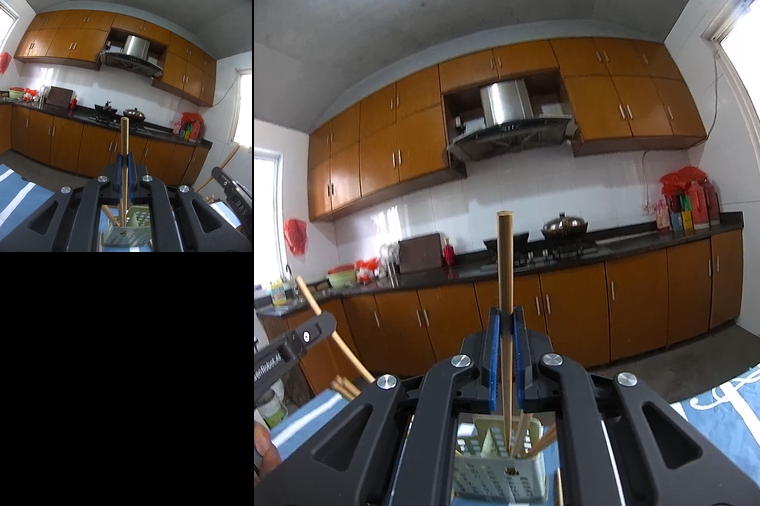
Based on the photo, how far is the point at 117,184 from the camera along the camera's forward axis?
0.244 ft

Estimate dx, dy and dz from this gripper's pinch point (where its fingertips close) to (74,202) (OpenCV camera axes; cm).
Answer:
(-3.2, 1.5, -6.9)

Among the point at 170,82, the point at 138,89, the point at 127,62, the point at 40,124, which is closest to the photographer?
the point at 40,124

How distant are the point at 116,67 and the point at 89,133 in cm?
113.9

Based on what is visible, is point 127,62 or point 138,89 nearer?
point 127,62

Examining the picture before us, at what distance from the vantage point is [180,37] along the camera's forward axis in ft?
4.712

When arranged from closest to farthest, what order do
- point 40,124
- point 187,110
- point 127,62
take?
point 40,124 < point 127,62 < point 187,110

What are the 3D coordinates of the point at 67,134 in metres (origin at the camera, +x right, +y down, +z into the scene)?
(-0.674, 0.097, 1.262)

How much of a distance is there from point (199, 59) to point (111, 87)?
162.8 cm

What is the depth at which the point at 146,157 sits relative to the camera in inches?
57.01

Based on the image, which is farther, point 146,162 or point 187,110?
point 187,110

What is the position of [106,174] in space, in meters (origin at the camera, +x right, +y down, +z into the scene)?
(-0.015, 0.037, 0.086)

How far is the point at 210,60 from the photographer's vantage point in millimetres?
1580

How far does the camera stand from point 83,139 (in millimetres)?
1301

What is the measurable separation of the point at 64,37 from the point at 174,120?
2.304 m

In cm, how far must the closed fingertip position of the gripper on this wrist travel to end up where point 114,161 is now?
133.7

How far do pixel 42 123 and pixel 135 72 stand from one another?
155.3cm

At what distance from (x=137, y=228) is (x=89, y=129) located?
3.959 feet

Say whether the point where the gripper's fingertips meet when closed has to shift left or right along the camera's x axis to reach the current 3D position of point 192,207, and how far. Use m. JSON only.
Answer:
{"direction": "right", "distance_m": 0.040}

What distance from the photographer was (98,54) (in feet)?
4.391

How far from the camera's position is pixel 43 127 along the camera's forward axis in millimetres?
1199

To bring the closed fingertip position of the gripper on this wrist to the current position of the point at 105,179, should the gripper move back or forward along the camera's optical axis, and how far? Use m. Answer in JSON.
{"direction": "back", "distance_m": 0.055}

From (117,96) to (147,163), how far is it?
43.24 inches

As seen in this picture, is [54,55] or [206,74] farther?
[206,74]

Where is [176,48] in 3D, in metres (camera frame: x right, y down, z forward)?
(0.800, -1.228, 1.464)

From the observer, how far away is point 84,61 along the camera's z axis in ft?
4.505

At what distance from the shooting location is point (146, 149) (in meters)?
1.430
